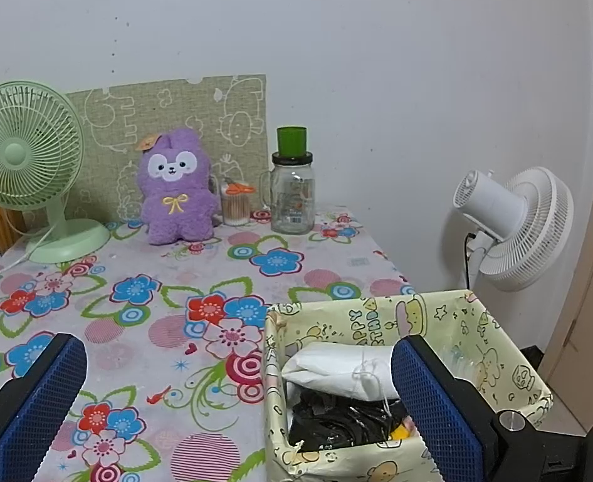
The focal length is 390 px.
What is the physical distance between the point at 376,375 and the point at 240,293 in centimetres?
30.5

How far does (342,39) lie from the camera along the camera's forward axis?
71.4cm

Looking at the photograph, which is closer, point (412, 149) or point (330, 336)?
point (330, 336)

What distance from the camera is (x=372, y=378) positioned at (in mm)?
248

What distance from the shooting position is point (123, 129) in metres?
0.700

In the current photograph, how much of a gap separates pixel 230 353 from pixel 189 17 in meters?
0.616

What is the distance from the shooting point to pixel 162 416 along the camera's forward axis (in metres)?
0.320

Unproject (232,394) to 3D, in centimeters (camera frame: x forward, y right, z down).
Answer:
(35.3, -5.8, 15.0)

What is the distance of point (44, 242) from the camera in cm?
61.2

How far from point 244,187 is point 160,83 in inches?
10.62

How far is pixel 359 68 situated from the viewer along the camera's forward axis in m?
0.746

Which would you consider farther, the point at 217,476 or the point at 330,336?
the point at 330,336

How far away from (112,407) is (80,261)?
14.16 inches

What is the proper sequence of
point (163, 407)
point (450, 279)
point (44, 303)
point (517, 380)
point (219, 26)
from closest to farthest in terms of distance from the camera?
point (517, 380), point (163, 407), point (44, 303), point (219, 26), point (450, 279)

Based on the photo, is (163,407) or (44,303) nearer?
(163,407)

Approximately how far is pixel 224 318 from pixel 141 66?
0.521 m

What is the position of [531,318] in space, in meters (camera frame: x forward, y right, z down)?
(1.173, 0.847, 0.272)

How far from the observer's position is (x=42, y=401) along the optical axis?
72 mm

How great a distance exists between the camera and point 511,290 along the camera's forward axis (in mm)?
762

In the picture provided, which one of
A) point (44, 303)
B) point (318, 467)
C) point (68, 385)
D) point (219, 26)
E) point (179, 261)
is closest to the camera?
point (68, 385)

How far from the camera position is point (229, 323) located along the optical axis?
46.0cm

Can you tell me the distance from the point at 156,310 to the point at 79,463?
248 mm

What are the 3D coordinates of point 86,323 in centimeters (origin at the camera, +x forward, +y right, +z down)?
(44.1, -26.8, 11.0)
